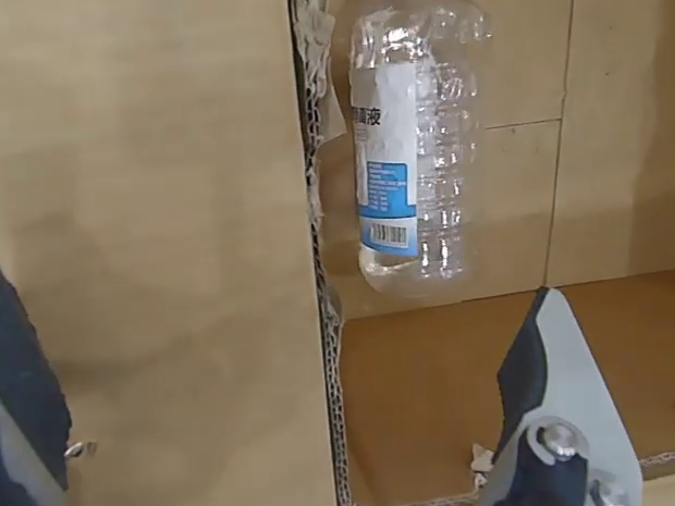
Would a 1.6 cm slot accommodate the label widthwise? Return a boolean. false
Next, the distance between the label at (387, 93) and the bottle at (420, 36). Answer in centimeters. Tell me briefly. Between the label at (387, 93) and the bottle at (420, 36), the distance is 2.9 cm.
What's the biggest dimension of the label? Answer in centimeters. Tell me briefly. The real-world length of the label comes to approximately 9.0 cm.
Tell me the distance from the viewpoint to the label. Answer in centimeters. Tell me briefly. Along the camera's viewing axis, the label is 24.4 cm out.
